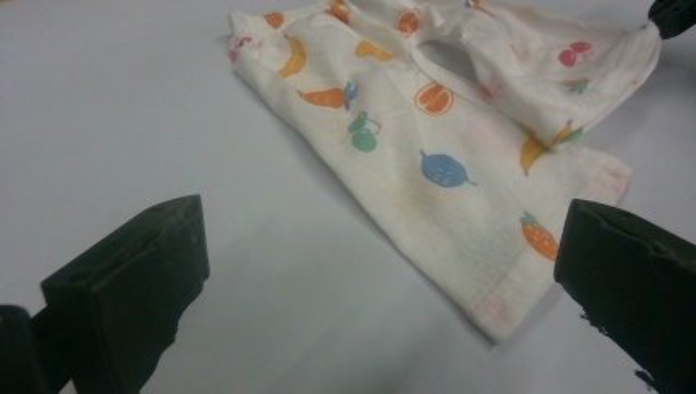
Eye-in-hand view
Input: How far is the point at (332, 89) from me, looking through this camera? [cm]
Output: 22.9 centimetres.
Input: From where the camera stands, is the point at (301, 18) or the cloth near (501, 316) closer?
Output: The cloth near (501, 316).
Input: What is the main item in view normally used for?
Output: Wearing as clothing.
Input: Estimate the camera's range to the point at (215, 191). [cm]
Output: 17.9 centimetres.
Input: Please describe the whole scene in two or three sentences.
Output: A white garment printed with colourful fruits and vegetables lies on a plain, pale surface. Two dark gripper jaws are visible at the left and right of the view. Another dark object appears at the upper right corner, next to the fabric.
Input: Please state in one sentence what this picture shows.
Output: The picture shows a white fabric garment with a colourful fruit and vegetable print lying on a plain pale surface, with dark gripper jaws at the sides.
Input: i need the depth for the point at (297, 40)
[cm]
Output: 25.9 centimetres.
